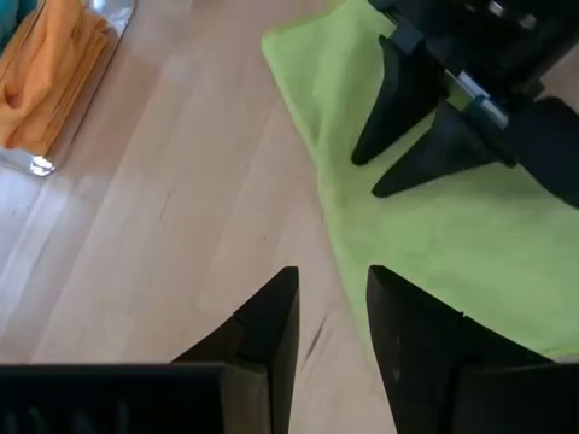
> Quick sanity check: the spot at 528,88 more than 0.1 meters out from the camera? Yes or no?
Yes.
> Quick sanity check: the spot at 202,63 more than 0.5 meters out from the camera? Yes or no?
No.
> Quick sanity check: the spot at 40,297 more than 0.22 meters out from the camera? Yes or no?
Yes.
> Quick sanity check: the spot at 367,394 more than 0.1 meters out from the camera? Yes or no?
Yes.
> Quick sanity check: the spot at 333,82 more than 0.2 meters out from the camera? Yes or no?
Yes.
